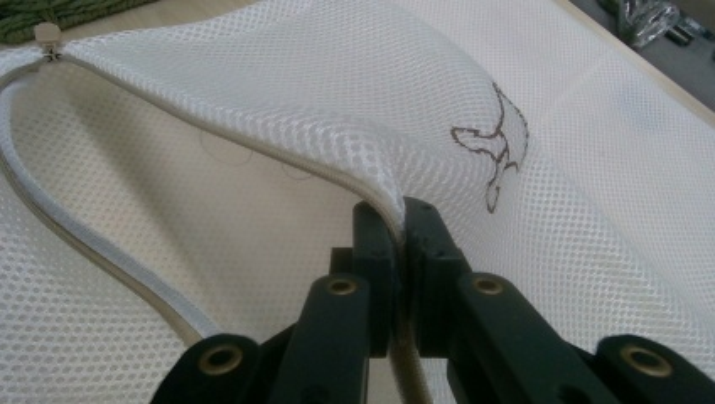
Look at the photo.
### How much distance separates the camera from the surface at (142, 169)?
The camera is separated from the surface at (142, 169) by 18.4 centimeters.

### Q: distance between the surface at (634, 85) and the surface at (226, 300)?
A straight line from the surface at (634, 85) to the surface at (226, 300) would be 36.3 centimeters long.

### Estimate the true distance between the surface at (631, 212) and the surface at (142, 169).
The segment joining the surface at (631, 212) and the surface at (142, 169) has a length of 30.8 centimeters.

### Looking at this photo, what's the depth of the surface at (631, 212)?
The surface at (631, 212) is at a depth of 25.2 centimeters.

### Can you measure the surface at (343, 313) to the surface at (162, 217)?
The surface at (343, 313) and the surface at (162, 217) sit about 15.1 centimeters from each other.

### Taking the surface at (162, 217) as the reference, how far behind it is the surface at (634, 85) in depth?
The additional distance from the camera to the surface at (634, 85), beyond the surface at (162, 217), is 13.2 centimeters.

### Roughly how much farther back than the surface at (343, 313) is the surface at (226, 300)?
With the surface at (343, 313) set to zero depth, the surface at (226, 300) sits at 11.4 centimeters.

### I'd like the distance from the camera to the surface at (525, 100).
The surface at (525, 100) has a depth from the camera of 27.9 centimeters.

